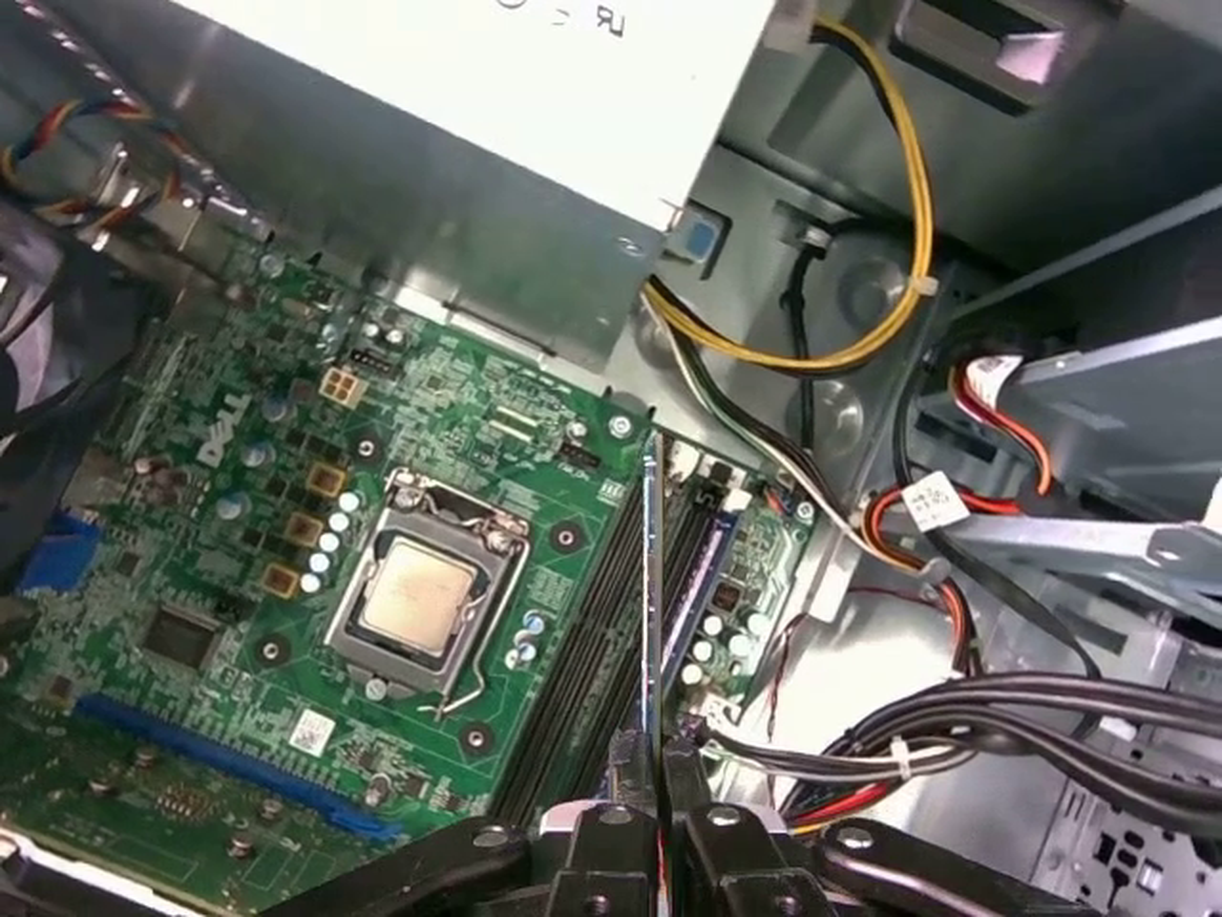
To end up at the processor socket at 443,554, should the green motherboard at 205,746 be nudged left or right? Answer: Right
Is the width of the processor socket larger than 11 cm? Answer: No
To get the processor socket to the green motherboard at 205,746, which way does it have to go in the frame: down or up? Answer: Down
